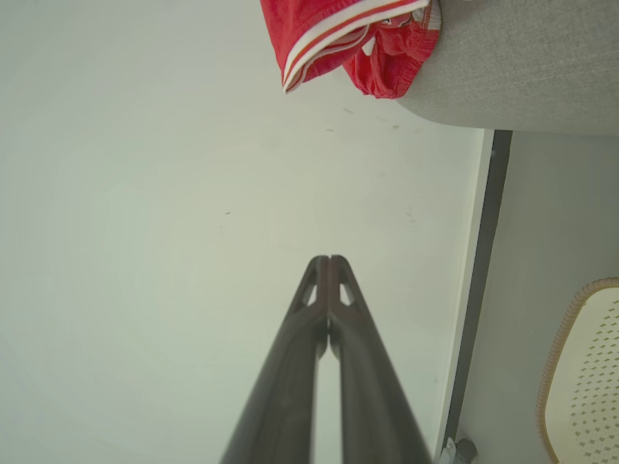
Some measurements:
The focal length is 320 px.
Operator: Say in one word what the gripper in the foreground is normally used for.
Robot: Grasping
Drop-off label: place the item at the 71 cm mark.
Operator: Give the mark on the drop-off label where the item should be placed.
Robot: The 71 cm mark
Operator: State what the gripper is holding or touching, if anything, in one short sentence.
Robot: The gripper does not appear to be holding anything.
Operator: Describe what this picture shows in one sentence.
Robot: A gripper points at a plain pale surface, with red and white fabric and a grey upholstered item at the top and a cream perforated object at the lower right.
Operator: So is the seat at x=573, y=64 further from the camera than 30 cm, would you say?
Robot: No
